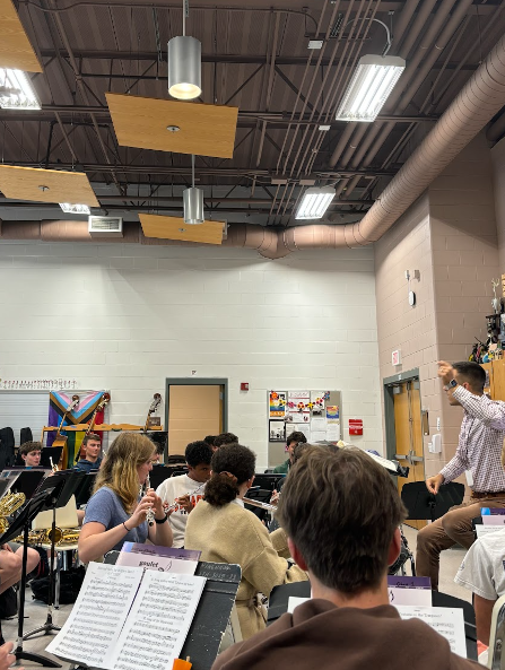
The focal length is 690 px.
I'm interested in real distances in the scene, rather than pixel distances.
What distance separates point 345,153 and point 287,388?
13.2 feet

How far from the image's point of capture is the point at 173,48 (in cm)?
482

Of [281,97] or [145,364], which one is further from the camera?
[145,364]

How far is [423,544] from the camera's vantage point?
4664mm

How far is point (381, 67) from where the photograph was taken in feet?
18.8

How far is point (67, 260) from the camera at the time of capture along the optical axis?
11660mm

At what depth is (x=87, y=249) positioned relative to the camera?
38.4 feet

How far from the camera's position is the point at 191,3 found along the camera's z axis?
6.15 m

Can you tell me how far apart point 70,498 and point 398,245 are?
261 inches

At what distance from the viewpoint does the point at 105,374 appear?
11.5 m

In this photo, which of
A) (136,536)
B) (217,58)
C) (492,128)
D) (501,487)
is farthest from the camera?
(492,128)

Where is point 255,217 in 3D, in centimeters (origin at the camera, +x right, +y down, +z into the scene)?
(6, -210, 1215)

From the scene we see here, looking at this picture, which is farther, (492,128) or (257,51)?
(492,128)

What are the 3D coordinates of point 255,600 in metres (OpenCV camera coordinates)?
(0.01, 1.17, 3.15)

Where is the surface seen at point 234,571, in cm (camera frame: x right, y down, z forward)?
(-6, 74, 221)

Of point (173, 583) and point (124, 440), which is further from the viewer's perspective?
point (124, 440)

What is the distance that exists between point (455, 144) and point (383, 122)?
1.21 m

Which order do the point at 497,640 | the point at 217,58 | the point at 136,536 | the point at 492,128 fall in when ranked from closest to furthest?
the point at 497,640 < the point at 136,536 < the point at 217,58 < the point at 492,128

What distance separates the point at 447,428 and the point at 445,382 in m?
0.64

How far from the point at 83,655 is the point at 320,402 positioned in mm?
9556

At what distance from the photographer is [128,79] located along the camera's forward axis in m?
8.30

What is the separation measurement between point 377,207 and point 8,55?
19.1ft

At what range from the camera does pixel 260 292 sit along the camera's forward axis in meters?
11.8
